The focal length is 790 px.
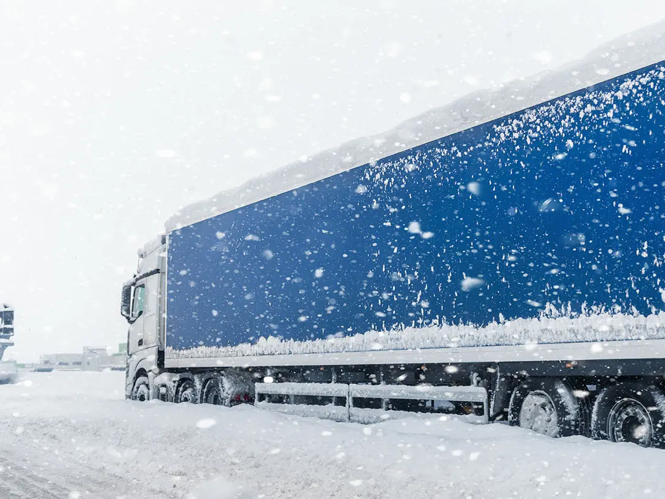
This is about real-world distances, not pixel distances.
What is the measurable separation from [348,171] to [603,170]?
13.3ft

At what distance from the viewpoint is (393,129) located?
10134 mm

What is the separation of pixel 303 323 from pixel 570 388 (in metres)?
4.32

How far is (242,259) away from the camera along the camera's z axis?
12.9 m

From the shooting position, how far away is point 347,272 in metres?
10.5

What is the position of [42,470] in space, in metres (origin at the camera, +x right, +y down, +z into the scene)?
(-3.00, 2.28, 8.12)

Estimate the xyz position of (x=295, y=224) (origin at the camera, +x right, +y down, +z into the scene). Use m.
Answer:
(-0.54, -0.37, 11.67)

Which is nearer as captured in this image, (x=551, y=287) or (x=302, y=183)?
(x=551, y=287)

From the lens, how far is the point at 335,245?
35.5 feet

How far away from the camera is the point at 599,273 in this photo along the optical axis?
7.41 meters

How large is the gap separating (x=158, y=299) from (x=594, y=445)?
10.2 meters

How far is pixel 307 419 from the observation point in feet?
37.9

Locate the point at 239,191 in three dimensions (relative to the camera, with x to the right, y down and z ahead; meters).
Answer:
(-1.54, -0.96, 13.11)

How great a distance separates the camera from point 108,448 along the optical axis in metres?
9.60

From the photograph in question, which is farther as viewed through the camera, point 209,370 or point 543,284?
point 209,370

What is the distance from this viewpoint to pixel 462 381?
31.2 ft

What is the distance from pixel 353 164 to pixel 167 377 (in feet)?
22.9

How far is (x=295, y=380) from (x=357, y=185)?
11.6ft

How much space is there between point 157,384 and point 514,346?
9.21 metres

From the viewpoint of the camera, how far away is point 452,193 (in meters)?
9.06

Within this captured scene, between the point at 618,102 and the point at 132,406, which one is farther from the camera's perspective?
the point at 132,406

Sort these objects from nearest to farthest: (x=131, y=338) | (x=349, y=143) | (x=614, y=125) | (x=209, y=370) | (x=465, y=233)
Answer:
(x=614, y=125) → (x=465, y=233) → (x=349, y=143) → (x=209, y=370) → (x=131, y=338)

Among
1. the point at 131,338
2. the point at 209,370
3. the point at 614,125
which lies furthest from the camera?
the point at 131,338
